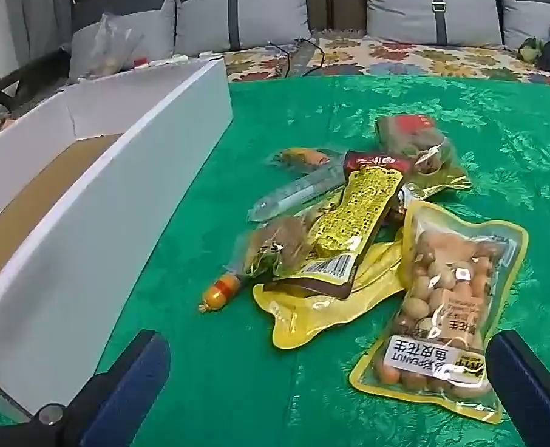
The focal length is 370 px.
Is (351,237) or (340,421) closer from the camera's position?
(340,421)

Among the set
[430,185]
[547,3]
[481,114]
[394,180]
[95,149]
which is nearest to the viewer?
[394,180]

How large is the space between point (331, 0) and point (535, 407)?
1.605 meters

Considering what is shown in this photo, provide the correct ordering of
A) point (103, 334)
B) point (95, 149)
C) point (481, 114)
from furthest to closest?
point (95, 149) → point (481, 114) → point (103, 334)

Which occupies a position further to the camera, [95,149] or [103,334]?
[95,149]

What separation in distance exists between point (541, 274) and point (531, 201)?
0.107m

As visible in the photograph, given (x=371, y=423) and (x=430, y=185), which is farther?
(x=430, y=185)

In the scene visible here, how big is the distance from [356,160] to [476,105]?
337 millimetres

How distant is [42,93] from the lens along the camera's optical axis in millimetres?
1437

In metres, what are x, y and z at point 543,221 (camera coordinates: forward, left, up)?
(0.286, -0.250, 0.002)

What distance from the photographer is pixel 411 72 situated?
0.914 m

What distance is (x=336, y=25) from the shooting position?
1389mm

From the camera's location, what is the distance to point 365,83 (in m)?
0.634

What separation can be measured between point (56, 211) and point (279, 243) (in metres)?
0.152

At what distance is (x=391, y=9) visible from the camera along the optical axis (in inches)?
46.88

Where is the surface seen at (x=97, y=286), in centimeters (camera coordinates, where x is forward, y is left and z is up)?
(24.7, 13.0, -4.5)

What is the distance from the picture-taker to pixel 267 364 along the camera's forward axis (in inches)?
8.85

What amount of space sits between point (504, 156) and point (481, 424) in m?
0.337

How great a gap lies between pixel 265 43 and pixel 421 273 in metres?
1.296

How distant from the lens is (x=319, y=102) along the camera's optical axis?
0.573 meters

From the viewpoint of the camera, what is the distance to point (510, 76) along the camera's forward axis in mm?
854

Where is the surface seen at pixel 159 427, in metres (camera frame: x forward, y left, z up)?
(0.196, 0.074, -0.122)

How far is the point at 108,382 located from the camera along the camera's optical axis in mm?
83
